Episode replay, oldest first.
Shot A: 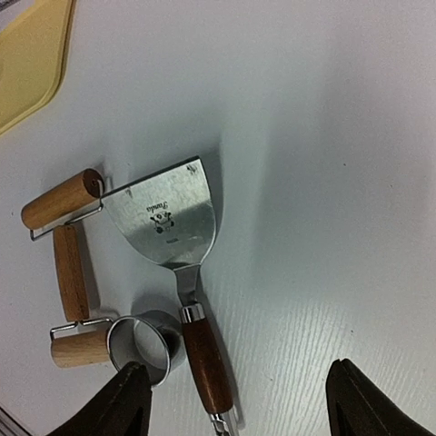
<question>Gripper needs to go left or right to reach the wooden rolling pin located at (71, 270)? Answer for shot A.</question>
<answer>Left, as far as I can tell.</answer>
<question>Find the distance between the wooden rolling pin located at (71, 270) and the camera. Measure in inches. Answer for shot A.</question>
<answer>I'd estimate 10.1 in.</answer>
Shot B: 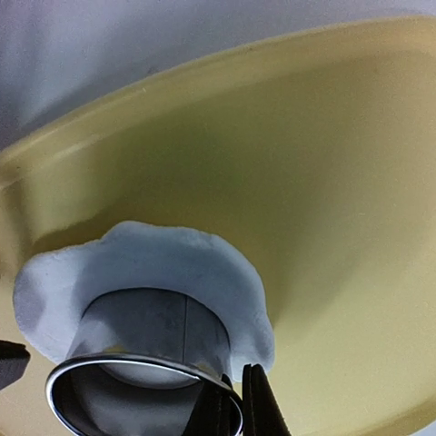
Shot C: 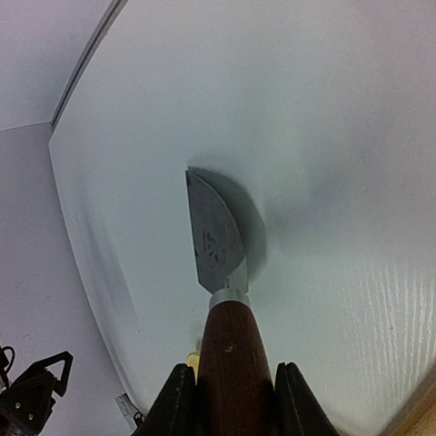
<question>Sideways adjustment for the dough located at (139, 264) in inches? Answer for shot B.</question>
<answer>1.2 in left.</answer>
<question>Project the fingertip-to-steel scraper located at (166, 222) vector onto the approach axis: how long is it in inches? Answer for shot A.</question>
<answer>About 5.7 in.</answer>
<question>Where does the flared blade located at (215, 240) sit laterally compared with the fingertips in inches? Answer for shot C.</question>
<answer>Estimate: 0.8 in left.</answer>
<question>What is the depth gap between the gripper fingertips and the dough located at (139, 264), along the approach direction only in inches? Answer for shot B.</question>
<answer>Roughly 0.3 in ahead of the tips.</answer>
